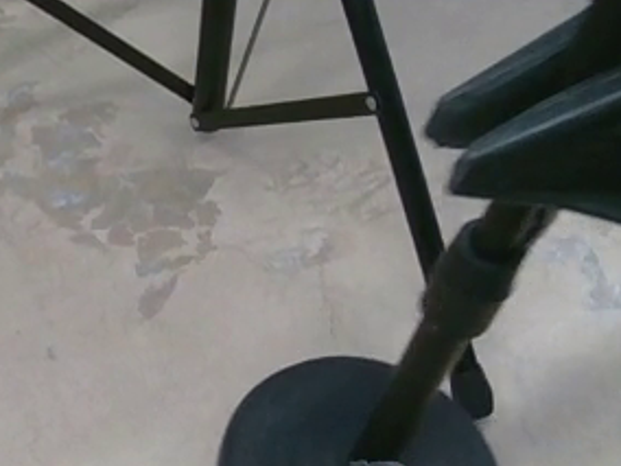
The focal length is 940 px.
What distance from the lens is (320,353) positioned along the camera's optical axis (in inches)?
19.21

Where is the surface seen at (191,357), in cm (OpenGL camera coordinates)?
(-6.1, -6.3, -47.2)

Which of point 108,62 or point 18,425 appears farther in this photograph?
point 108,62

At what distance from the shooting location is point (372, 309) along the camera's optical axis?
20.20 inches

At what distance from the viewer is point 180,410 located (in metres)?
0.45

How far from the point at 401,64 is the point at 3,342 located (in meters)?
0.34

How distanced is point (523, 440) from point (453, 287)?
22.2 cm

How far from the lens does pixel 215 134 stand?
58.7cm

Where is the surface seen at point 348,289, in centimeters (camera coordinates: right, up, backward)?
(1.8, -3.1, -51.9)

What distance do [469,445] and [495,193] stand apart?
18.4 centimetres

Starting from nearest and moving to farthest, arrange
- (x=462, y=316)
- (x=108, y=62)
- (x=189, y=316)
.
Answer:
1. (x=462, y=316)
2. (x=189, y=316)
3. (x=108, y=62)

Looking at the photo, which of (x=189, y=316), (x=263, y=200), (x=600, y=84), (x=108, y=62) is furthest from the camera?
(x=108, y=62)

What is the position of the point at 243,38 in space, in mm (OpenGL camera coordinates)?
(-48, 131, -658)

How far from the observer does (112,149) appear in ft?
1.85

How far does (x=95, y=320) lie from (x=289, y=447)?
0.15 meters

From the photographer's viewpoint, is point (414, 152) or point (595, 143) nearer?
point (595, 143)

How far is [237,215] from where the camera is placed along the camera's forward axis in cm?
54.3

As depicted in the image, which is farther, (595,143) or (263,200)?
(263,200)

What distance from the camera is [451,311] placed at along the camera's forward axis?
0.28 m

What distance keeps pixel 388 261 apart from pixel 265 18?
0.23 meters

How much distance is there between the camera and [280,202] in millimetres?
556

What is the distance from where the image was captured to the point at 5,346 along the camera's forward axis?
18.01 inches

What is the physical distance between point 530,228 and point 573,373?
10.29 inches
